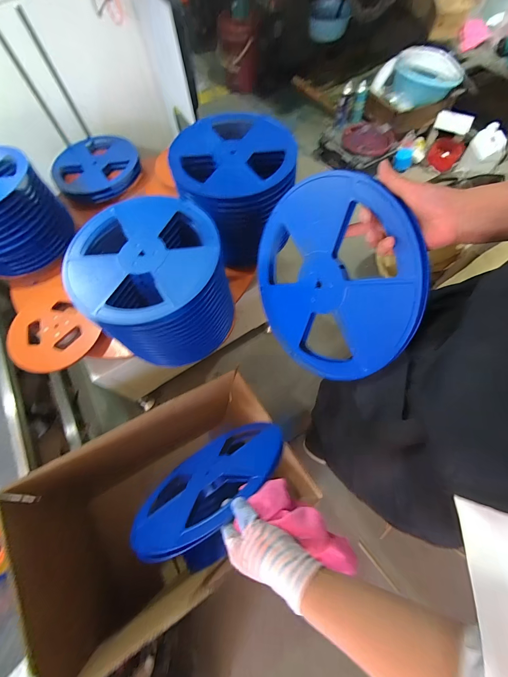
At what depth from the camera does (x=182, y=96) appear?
1027 millimetres

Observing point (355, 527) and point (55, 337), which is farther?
point (355, 527)

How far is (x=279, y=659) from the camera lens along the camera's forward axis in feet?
3.529

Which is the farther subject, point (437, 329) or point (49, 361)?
point (49, 361)

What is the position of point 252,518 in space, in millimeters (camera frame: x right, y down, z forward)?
(-2, 240, 381)

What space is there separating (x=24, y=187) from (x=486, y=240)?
1.159m

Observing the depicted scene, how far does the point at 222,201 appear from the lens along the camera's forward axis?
66.5 centimetres

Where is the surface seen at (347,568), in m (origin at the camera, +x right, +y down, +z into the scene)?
(0.125, 0.306, 0.380)

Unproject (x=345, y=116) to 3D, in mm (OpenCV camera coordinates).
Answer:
(571, -1388, 1787)

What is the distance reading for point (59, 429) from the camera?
117.0cm

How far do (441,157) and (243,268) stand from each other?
5.957 ft

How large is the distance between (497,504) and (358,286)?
0.986 feet

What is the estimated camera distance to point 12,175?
853mm

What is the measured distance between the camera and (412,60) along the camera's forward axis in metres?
1.662

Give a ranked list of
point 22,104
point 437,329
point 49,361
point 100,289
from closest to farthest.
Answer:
point 437,329 → point 100,289 → point 49,361 → point 22,104

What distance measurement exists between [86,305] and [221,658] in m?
1.295

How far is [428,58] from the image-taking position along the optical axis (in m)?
1.633

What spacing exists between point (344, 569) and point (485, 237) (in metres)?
0.452

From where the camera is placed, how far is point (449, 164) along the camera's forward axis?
6.118ft

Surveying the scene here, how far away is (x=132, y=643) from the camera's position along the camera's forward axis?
51.9 cm

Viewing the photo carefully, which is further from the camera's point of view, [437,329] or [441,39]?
[441,39]

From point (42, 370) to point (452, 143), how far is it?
249.4cm

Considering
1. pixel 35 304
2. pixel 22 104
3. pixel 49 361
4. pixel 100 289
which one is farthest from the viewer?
pixel 22 104
